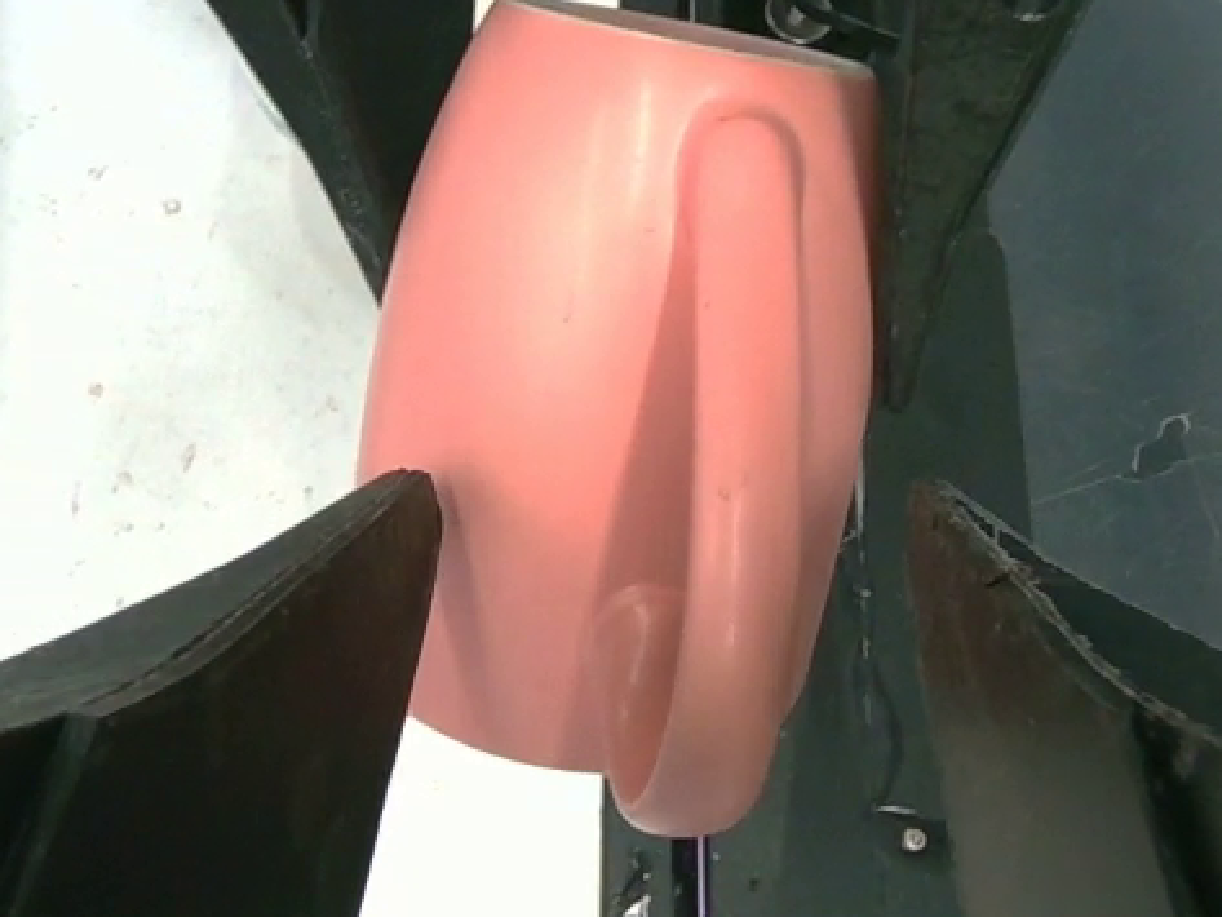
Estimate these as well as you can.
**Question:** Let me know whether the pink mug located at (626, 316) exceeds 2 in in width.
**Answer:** Yes.

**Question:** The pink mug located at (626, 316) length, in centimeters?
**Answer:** 10.4 cm.

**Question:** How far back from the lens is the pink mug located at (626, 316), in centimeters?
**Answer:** 14.4 cm.

